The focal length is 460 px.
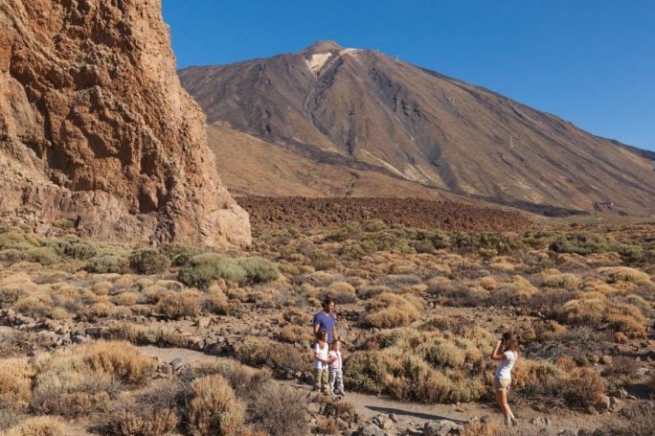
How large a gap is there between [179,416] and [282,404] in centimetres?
111

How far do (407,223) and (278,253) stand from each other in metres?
22.7

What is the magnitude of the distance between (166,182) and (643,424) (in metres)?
20.0

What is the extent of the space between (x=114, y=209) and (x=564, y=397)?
19054 millimetres

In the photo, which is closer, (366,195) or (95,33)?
(95,33)

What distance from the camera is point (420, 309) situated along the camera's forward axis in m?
12.2

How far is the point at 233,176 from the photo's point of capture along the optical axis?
68.4 m

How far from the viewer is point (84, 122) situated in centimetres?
2027

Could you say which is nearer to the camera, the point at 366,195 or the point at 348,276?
the point at 348,276

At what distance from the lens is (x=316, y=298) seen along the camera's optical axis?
42.7 feet

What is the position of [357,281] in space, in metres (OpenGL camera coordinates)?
(1.04, -2.17, -15.89)

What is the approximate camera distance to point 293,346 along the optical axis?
8.39m

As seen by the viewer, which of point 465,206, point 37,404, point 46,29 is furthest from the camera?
point 465,206

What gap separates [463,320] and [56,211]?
17538 mm

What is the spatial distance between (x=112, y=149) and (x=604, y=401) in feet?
67.1

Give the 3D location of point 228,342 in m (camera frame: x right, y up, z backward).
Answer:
(-1.82, -2.28, -8.46)

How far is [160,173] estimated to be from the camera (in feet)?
68.9

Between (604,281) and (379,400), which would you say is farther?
(604,281)

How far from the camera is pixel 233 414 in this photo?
15.8ft

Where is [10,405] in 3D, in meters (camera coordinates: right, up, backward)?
(-3.38, -2.00, -4.89)

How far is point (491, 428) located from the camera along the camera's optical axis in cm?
457

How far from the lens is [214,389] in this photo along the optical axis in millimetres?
4984

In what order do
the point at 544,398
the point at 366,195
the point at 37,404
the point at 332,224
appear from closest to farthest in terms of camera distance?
the point at 37,404, the point at 544,398, the point at 332,224, the point at 366,195
